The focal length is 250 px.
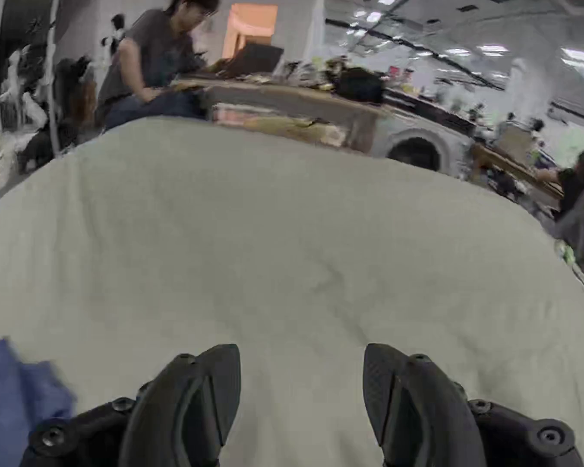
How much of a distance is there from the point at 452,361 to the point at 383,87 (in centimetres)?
121.6

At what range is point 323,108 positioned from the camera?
39.15 inches

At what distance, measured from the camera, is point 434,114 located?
1058mm

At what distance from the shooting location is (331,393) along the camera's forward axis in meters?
0.197

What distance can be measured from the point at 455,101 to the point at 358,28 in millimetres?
6752

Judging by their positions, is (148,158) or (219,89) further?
(219,89)

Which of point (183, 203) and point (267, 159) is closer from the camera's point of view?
point (183, 203)

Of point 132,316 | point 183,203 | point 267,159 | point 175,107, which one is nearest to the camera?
point 132,316

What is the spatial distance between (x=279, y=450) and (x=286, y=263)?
0.743 feet

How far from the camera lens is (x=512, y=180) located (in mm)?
2955

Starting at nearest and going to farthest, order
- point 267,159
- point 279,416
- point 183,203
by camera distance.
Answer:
point 279,416 < point 183,203 < point 267,159

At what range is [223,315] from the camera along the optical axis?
0.248 m

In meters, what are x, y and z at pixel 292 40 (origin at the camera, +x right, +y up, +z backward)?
(-0.030, 4.406, -4.508)

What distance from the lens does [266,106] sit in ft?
3.537

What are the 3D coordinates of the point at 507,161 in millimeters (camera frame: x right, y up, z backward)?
(1293, 444, -1064)

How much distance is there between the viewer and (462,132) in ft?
3.550

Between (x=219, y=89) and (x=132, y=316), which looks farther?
(x=219, y=89)

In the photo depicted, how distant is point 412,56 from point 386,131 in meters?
7.238

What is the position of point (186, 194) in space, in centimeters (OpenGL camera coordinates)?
(-19.2, 7.2, -41.8)

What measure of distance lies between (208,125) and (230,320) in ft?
2.637

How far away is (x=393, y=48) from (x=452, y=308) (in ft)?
26.753

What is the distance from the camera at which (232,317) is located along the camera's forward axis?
24.9 centimetres

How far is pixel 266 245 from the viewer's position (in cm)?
34.8
